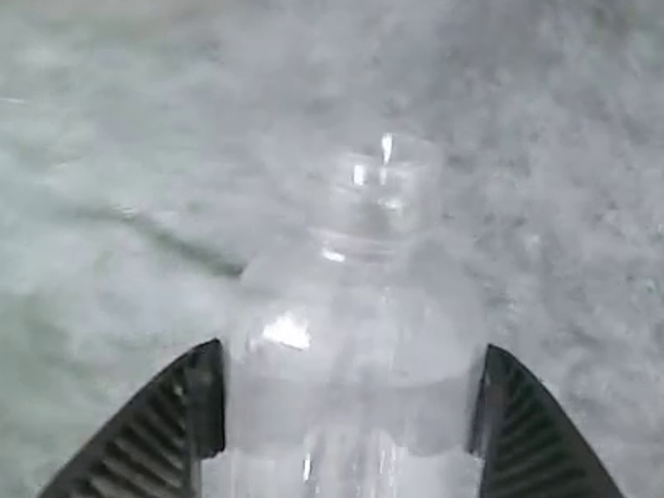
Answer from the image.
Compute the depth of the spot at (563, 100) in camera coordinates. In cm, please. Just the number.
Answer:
18.9
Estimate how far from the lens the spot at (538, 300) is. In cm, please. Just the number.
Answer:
20.5
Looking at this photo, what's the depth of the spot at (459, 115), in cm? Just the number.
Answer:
19.2
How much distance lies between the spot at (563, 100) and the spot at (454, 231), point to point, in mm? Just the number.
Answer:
44
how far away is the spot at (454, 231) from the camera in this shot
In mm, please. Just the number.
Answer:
201
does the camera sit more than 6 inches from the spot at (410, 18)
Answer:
yes
